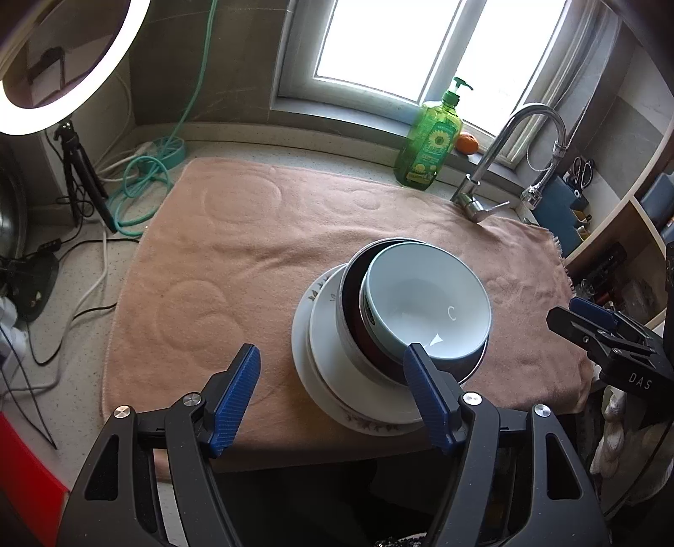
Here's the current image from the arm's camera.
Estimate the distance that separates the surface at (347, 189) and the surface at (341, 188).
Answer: 0.012 m.
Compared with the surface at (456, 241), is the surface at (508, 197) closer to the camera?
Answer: No.
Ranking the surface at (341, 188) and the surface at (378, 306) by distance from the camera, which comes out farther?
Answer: The surface at (341, 188).
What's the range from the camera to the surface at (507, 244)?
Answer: 0.479 m.
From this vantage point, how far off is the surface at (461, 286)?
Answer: 0.211 m.
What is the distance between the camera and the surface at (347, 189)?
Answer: 0.434 m.
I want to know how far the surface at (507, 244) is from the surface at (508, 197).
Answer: 0.292 m.
